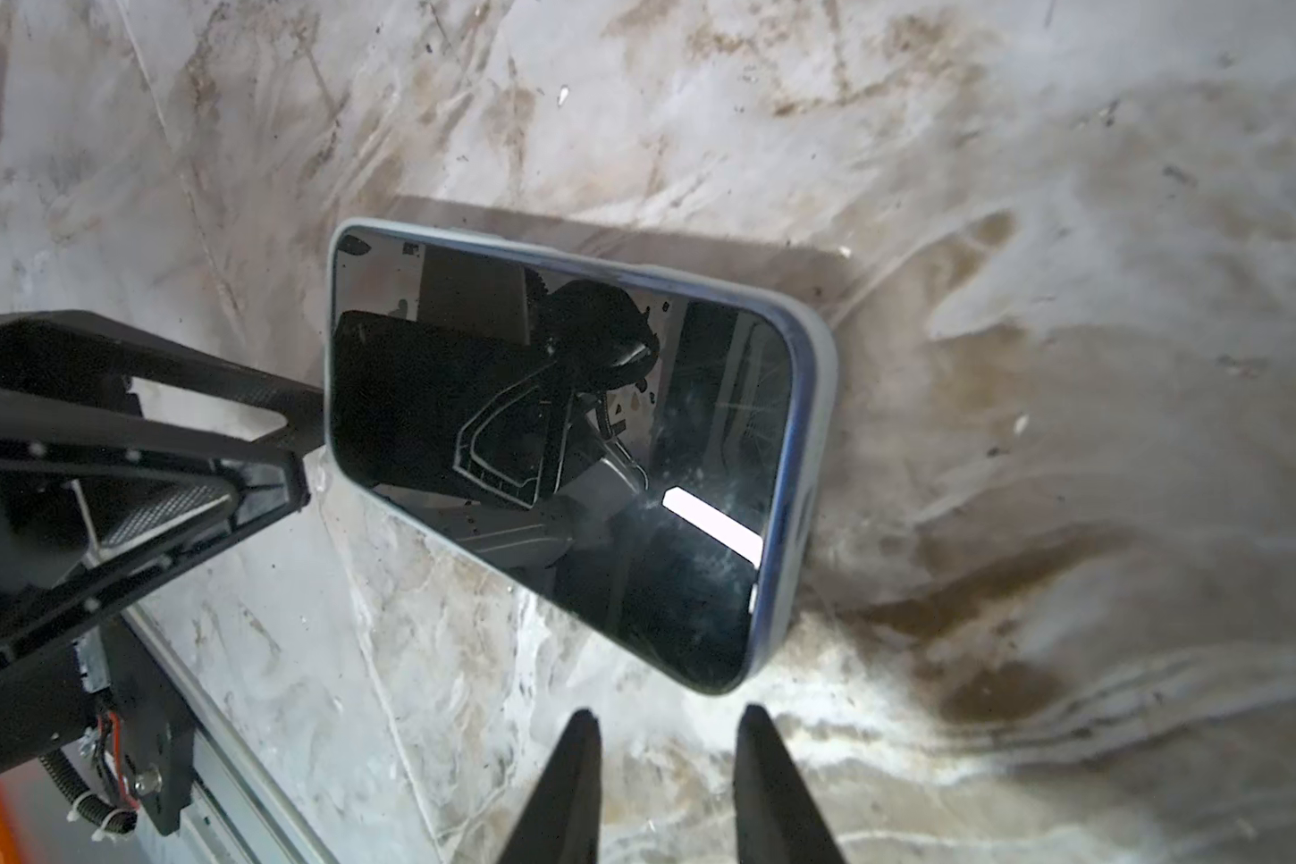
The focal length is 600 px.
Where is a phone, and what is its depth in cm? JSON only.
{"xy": [583, 410], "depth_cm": 12.6}
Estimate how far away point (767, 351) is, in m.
0.103
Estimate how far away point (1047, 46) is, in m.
0.092
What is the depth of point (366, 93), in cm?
17.8
